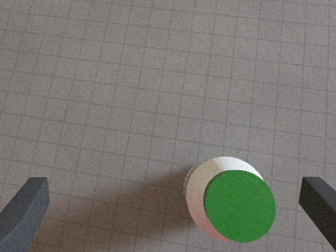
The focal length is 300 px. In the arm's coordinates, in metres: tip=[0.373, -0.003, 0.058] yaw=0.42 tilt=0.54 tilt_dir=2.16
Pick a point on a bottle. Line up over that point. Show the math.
Bottle: pixel (229, 199)
Going straight down, the gripper lands at: (176, 178)
Offset right in the image: about 0.024 m
Offset up in the image: about -0.006 m
Image right, in the arm's axes = (cos(yaw), sin(yaw)) = (cos(0.42), sin(0.42)) = (0.913, 0.408)
Image up, in the arm's axes = (-sin(yaw), cos(yaw)) = (-0.408, 0.913)
Move = offset right * image right + offset up * image up = 0.024 * (0.913, 0.408) + (-0.006) * (-0.408, 0.913) = (0.024, 0.004) m
Target = tip + move = (0.373, -0.003) + (0.024, 0.004) = (0.397, 0.001) m
Distance to move = sqrt(0.024^2 + 0.004^2) = 0.024 m
Lined up before moving (within 0.02 m)? 0.024 >= 0.02, so no
